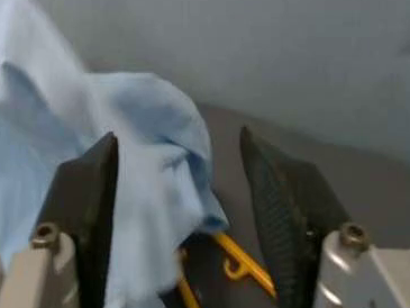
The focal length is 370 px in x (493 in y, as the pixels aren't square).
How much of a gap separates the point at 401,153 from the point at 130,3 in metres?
0.41

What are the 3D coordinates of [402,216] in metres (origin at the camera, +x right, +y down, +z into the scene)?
(0.235, 0.057, 0.472)

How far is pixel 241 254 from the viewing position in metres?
0.41

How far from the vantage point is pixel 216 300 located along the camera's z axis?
0.38 meters

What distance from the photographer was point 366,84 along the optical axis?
491 millimetres

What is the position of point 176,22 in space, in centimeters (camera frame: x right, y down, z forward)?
(-4.3, -14.4, 53.4)

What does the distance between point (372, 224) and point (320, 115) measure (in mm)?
130

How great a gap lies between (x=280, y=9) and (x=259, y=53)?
53 millimetres

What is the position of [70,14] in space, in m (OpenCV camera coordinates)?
(-0.227, -0.176, 0.588)

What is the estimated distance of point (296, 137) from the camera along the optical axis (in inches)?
21.42

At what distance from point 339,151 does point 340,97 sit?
5.8 cm

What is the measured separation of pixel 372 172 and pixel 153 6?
34.7cm

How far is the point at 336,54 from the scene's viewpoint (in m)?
0.49

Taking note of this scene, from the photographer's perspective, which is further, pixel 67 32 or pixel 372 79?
pixel 67 32

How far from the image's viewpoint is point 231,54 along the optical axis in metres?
0.53

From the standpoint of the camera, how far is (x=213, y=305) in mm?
379

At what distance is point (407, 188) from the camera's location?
503mm

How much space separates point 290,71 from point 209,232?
0.683ft

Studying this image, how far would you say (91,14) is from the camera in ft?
1.89
